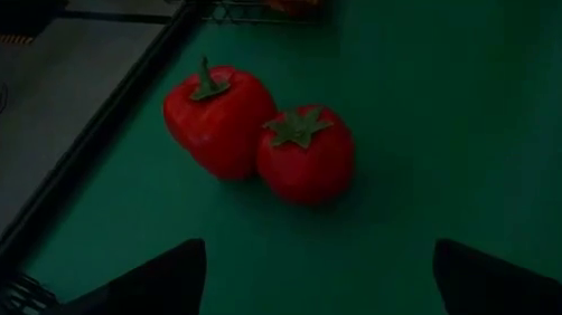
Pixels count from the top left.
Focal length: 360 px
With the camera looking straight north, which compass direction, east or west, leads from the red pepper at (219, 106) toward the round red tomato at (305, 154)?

east

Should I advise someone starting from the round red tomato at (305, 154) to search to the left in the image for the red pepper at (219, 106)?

yes

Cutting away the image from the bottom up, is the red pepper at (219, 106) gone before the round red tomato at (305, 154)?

no

